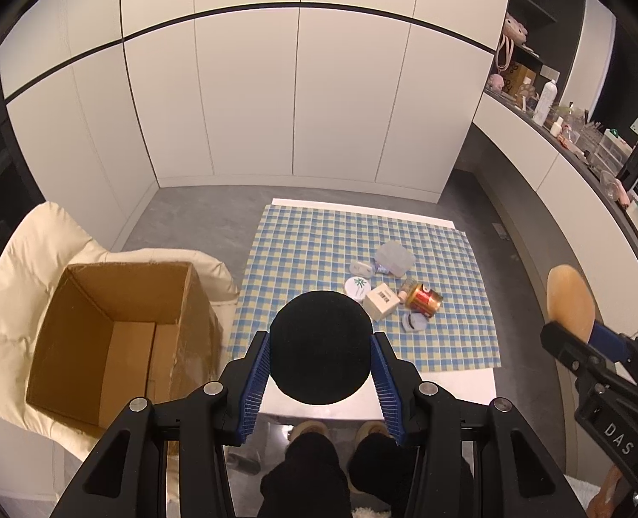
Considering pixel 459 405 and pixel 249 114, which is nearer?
pixel 459 405

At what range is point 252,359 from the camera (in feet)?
0.309

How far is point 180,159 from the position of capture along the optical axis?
129.8 centimetres

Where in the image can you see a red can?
(425, 299)

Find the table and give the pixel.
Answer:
[447, 384]

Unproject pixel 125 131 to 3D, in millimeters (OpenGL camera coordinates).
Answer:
(-1008, 691, -970)

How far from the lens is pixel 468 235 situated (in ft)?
4.489

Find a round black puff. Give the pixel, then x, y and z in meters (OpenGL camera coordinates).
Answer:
(320, 342), at (0.001, -0.036, -0.111)

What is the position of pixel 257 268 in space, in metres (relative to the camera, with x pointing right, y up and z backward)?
(-0.134, -0.020, -0.563)

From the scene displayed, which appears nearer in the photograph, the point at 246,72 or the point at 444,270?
the point at 444,270

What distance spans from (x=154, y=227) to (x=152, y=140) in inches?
20.66

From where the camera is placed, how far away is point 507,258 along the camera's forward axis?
4.241 feet

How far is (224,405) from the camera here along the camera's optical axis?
7.0 centimetres

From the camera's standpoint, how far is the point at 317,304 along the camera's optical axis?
0.117 metres

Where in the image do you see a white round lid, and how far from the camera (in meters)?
[358,287], 0.534 meters

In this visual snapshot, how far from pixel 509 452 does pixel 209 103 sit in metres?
1.429

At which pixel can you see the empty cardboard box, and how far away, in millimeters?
(120, 325), 470 millimeters

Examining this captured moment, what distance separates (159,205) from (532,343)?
2.204 meters

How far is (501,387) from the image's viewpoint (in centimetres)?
82.0

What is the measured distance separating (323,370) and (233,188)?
4.919 ft

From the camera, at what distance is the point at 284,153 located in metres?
1.304

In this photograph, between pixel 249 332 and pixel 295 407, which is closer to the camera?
pixel 295 407

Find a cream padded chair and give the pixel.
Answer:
(18, 283)
